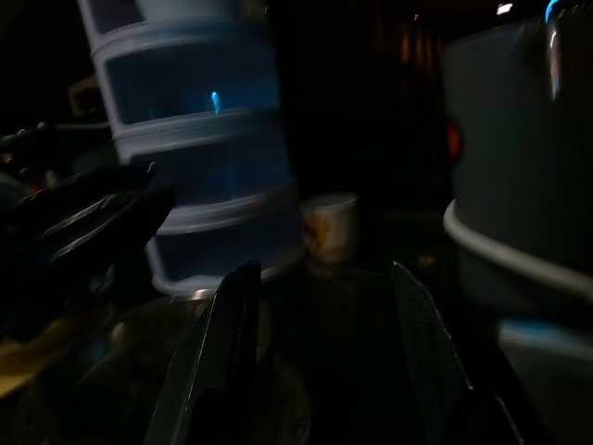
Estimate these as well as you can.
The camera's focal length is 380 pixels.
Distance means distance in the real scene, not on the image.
> Judging from the image, how far is the spot at pixel (289, 269) from the spot at pixel (525, 301)?
10.5 inches
> Distance of the spot at pixel (556, 116) from the lens?
10.6 inches
> depth from camera for the spot at pixel (525, 301)
12.4 inches
> Tell me the distance from the viewpoint to the spot at pixel (526, 246).
11.7 inches
> Checking: how far is the spot at pixel (305, 269) from my camera right now?
19.5 inches
> Estimate the distance from the camera to the spot at pixel (532, 149).
11.0 inches
